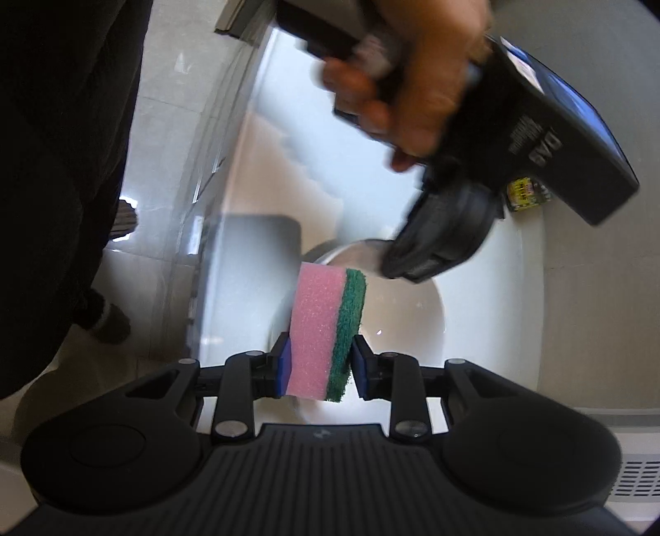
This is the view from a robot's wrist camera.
depth of the spot at pixel <302, 165>
A rough figure will do.
The spot at pixel <302, 165> sits about 11 in away.

Of the two, the spot at pixel <437, 159> and the spot at pixel <579, 385>, which one is farther back?
That's the spot at pixel <579, 385>.

Which is farther away in this picture, the sponge at pixel <326, 330> or the spot at pixel <192, 64>?
The spot at pixel <192, 64>, by depth.

Please determine how far apart the spot at pixel <302, 165> and the sponge at pixel <326, 330> are. A rough figure will do.
~8 in

7.4 in: is the spot at pixel <297, 385> farther than that from the camera? Return a boolean.
False

What's the depth of the spot at pixel <227, 316> in this frame? A rough figure will do.
Looks like 9 in.

Report the depth value at the spot at pixel <497, 384>. A rough figure will do.
Looks like 3 in.

